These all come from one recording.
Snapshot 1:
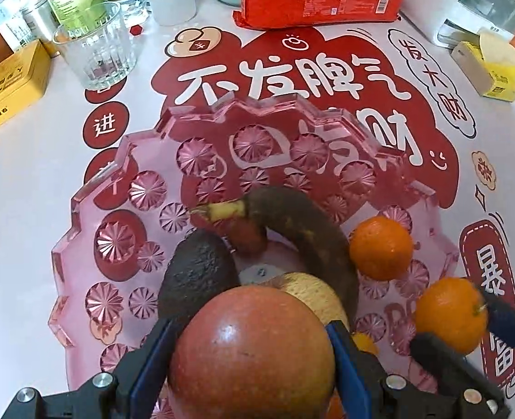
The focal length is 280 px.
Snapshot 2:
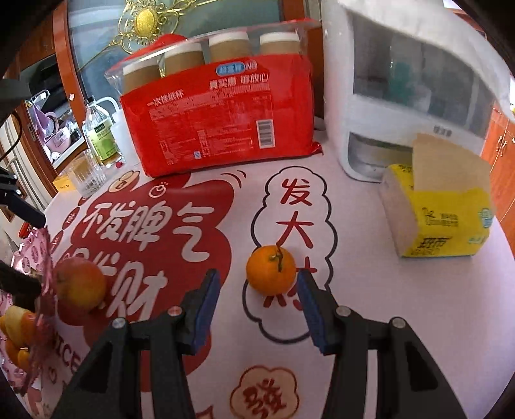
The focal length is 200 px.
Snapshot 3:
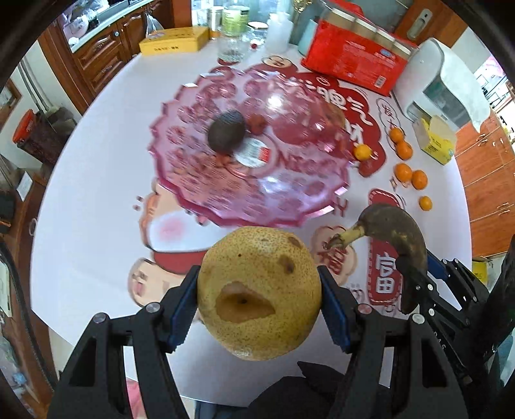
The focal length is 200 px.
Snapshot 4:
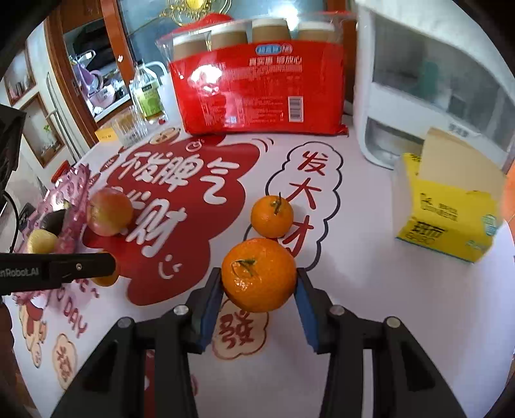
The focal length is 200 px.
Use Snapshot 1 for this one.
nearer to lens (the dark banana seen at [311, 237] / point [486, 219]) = the dark banana seen at [311, 237]
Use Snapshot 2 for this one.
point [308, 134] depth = 10.2 inches
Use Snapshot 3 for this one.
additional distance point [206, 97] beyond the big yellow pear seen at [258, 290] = 7.4 inches
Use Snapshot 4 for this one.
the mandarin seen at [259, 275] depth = 4.0 inches
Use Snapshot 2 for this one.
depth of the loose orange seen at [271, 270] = 5.5 inches
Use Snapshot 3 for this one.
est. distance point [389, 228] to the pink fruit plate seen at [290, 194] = 5.6 inches
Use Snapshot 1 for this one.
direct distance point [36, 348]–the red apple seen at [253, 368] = 9.7 inches
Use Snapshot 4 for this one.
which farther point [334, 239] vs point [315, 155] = point [315, 155]
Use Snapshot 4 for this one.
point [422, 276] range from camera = 5.4 inches
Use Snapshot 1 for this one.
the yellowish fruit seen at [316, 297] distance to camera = 6.0 inches
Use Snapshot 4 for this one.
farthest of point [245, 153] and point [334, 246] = point [245, 153]
